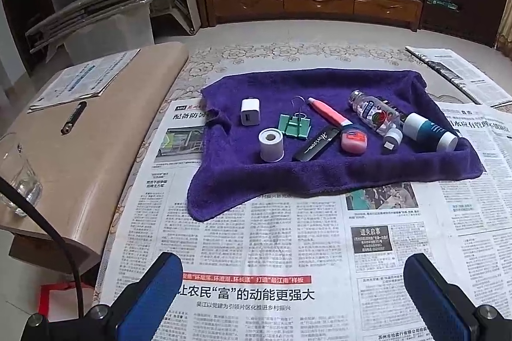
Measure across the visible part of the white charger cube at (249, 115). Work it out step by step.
Physical span: about 4.0 cm
Edges: (249, 98), (250, 126)
Span in the image = sqrt((250 - 249)^2 + (126 - 98)^2) = 28 px
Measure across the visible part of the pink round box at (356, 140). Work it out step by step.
Physical span: about 3.4 cm
Edges: (340, 140), (367, 140)
Span in the image = 367 - 340 = 27 px
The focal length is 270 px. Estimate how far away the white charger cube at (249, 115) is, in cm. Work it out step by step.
Distance from the camera = focal length * physical span / span in the image = 270 * 4.0 / 28 = 38.6 cm
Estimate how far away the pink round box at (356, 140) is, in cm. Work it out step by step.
Distance from the camera = focal length * physical span / span in the image = 270 * 3.4 / 27 = 34.0 cm
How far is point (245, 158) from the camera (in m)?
0.33
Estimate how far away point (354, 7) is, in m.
1.77
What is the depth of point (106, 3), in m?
0.83
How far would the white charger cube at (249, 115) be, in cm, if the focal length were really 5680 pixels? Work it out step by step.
Distance from the camera = focal length * physical span / span in the image = 5680 * 4.0 / 28 = 811.4 cm
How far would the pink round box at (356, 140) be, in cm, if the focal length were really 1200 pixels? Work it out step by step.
Distance from the camera = focal length * physical span / span in the image = 1200 * 3.4 / 27 = 151.1 cm
